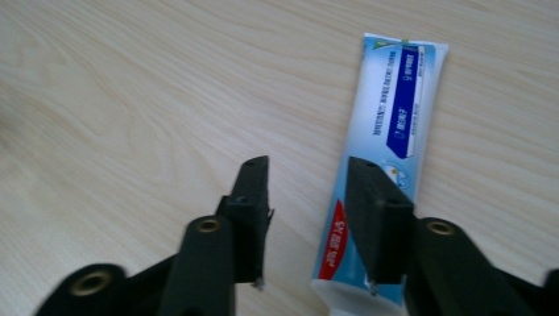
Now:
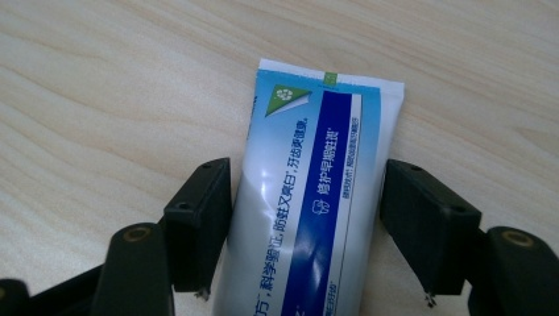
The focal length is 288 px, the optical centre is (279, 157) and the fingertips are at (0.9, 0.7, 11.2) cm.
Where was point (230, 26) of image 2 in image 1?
[345, 20]
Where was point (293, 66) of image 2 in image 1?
[383, 36]
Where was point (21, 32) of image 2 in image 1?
[232, 19]
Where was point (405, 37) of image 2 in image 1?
[447, 27]
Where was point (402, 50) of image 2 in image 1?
[446, 33]
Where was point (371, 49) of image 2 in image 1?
[427, 32]
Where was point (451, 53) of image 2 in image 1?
[475, 35]
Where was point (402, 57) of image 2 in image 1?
[445, 36]
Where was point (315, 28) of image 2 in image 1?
[394, 22]
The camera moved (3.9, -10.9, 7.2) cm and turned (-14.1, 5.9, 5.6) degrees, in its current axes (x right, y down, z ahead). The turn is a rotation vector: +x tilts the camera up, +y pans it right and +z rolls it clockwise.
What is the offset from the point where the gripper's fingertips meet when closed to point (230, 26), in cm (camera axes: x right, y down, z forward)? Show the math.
In image 1: (345, 20)
Lens distortion: small
Without the rotation = (345, 20) rotated by (14.1, -5.9, -5.6) degrees = (303, -83)
Parallax in y = -83 − 26 = -109 px
Pixels from centre = -83 − 157 = -240 px
Depth = (focal length × move down − pixels from centre × move ahead) ÷ parallax = (288 × (-10.9) − (-240) × 7.2) ÷ (-109) = (-3139.2 − (-1728)) ÷ (-109) = -1411.2 ÷ (-109) = 12.9 cm
Right of the camera = (x − centre x) × depth ÷ focal length = (230 − 279) × 12.9 ÷ 288 = -2.2 cm
Down from the camera = (y − centre y) × depth ÷ focal length = (26 − 157) × 12.9 ÷ 288 = -5.9 cm
From the fingertips = (right, down, depth) − fingertips = (-2.2, -5.9, 12.9) − (0.9, 0.7, 11.2) = (-3.1, -6.6, 1.7) cm
Between the fingers? no
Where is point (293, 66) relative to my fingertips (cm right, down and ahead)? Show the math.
In image 1: (383, 36)
Lens distortion: small
Without the rotation = (383, 36) rotated by (14.1, -5.9, -5.6) degrees = (346, -63)
Parallax in y = -63 − 66 = -129 px
Pixels from centre = -63 − 157 = -220 px
Depth = (focal length × move down − pixels from centre × move ahead) ÷ parallax = (288 × (-10.9) − (-220) × 7.2) ÷ (-129) = (-3139.2 − (-1584)) ÷ (-129) = -1555.2 ÷ (-129) = 12.1 cm
Right of the camera = (x − centre x) × depth ÷ focal length = (293 − 279) × 12.1 ÷ 288 = 0.6 cm
Down from the camera = (y − centre y) × depth ÷ focal length = (66 − 157) × 12.1 ÷ 288 = -3.8 cm
From the fingertips = (right, down, depth) − fingertips = (0.6, -3.8, 12.1) − (0.9, 0.7, 11.2) = (-0.3, -4.5, 0.9) cm
Between the fingers? no
